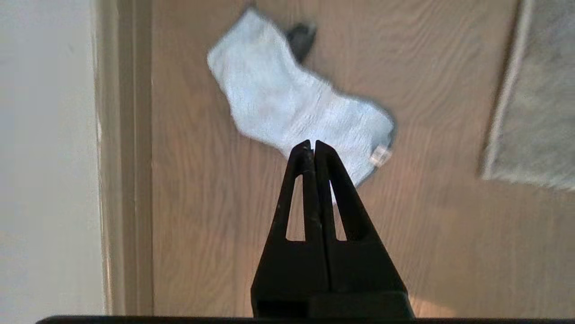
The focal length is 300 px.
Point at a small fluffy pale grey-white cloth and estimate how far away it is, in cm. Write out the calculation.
Pixel: (290, 109)
Opposite edges: (215, 45), (374, 169)
Apparent size = sqrt((374 - 215)^2 + (169 - 45)^2) = 202 px
True size: about 22.1 cm
Depth = focal length * true size / apparent size = 300 * 22.1 / 202 = 32.8 cm
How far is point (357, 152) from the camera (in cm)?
32.1
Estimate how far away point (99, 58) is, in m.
0.280
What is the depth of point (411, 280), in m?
0.375
